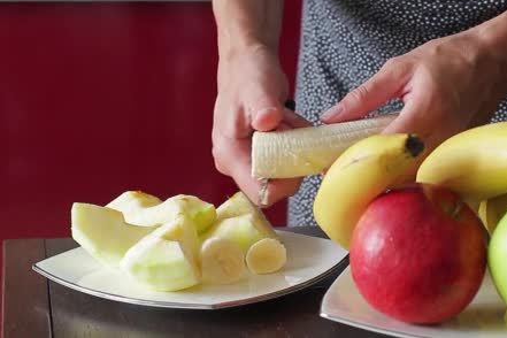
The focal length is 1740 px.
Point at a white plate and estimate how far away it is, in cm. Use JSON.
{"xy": [199, 297], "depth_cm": 108.9}
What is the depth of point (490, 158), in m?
1.027
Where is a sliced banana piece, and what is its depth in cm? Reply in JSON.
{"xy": [308, 147], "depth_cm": 117.2}
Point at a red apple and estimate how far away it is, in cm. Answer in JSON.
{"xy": [419, 254], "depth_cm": 98.9}
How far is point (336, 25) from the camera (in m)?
1.539
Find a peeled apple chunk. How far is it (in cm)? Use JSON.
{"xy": [171, 212], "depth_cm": 115.1}
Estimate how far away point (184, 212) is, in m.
1.144
